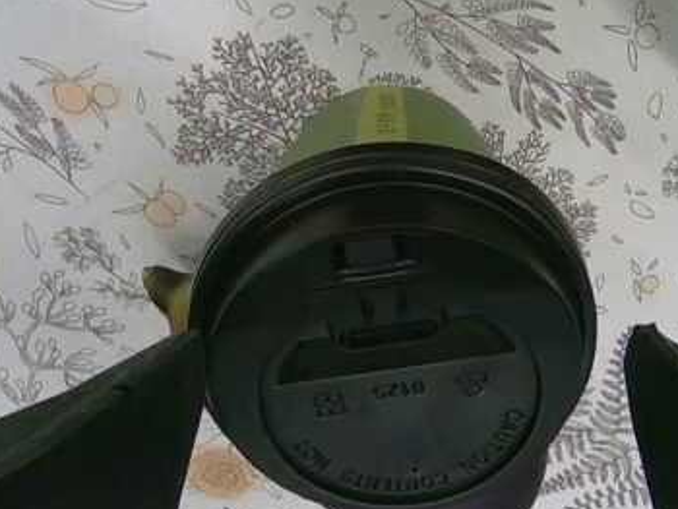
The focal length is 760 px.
**Question:** What's the distance from my viewpoint to the lid at x=394, y=304? In centimetres, please. Tell me briefly.
**Answer:** Around 14.4 centimeters.

**Question:** Let's figure out how wide the lid at x=394, y=304 is. In centimetres, please. Tell me briefly.
**Answer:** Approximately 7.6 centimeters.

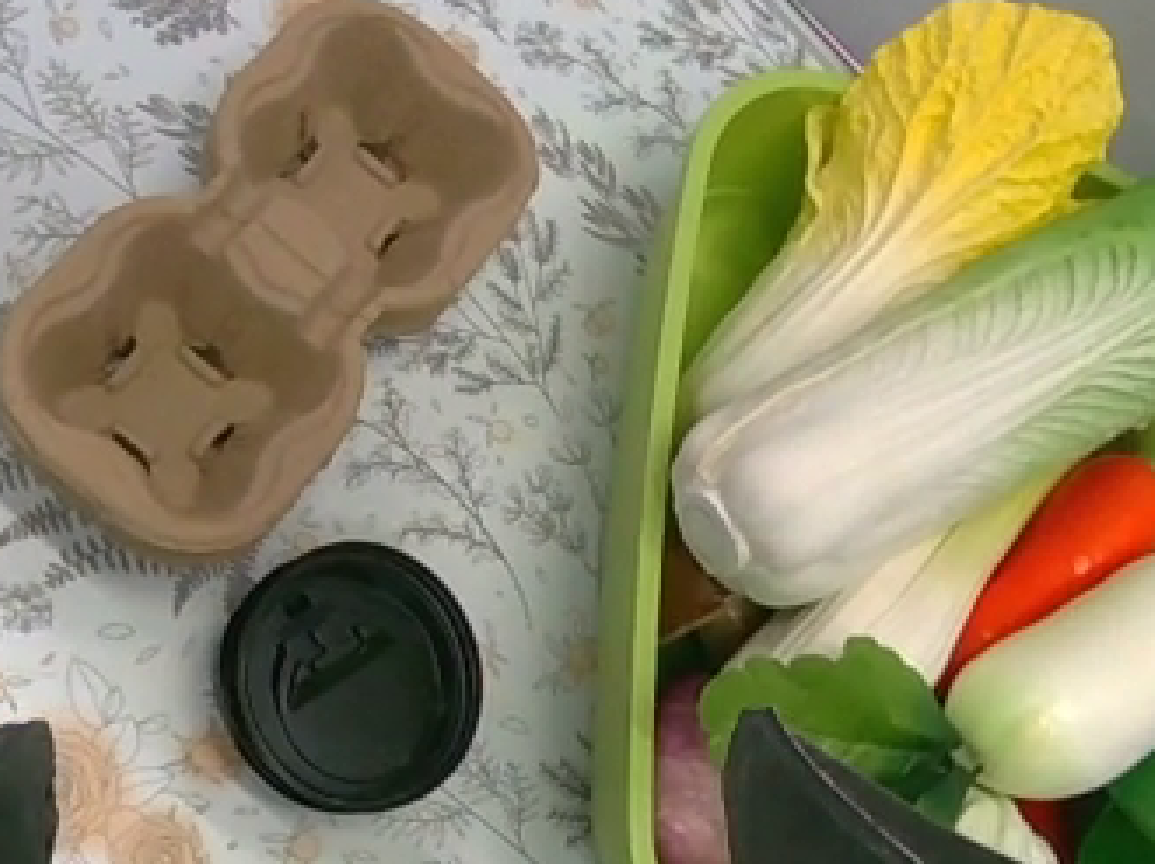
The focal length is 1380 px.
**Question:** What's the distance from my viewpoint to the black lid at x=351, y=659? In centimetres, please. Tell me briefly.
**Answer:** Around 47.9 centimeters.

**Question:** Let's figure out how wide the black lid at x=351, y=659 is. In centimetres, please. Tell me briefly.
**Answer:** Approximately 9.5 centimeters.

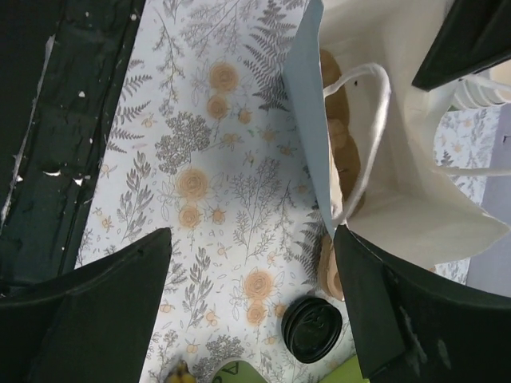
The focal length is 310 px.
**Question:** What's the distance from my viewpoint to the black lid at x=311, y=325? In centimetres, please. Tell me briefly.
**Answer:** Around 45.9 centimeters.

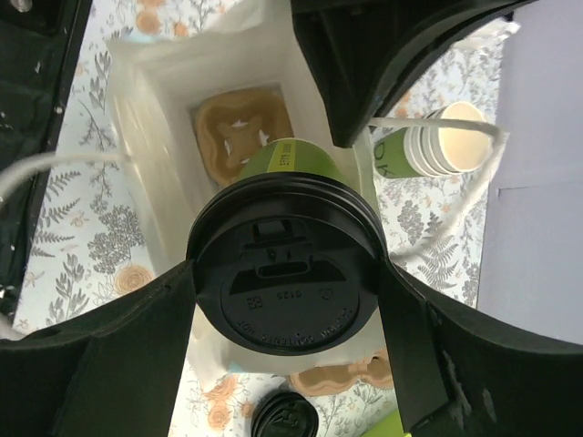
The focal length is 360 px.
**Question:** What's the distance from my viewpoint to the lid at x=286, y=246? In centimetres, please. Tell me briefly.
**Answer:** Around 13.5 centimeters.

